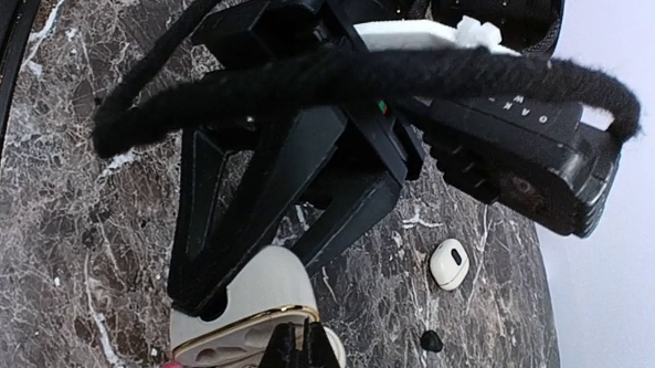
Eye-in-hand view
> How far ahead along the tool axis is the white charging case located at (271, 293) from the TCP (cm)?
1.1 centimeters
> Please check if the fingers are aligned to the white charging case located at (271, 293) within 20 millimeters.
yep
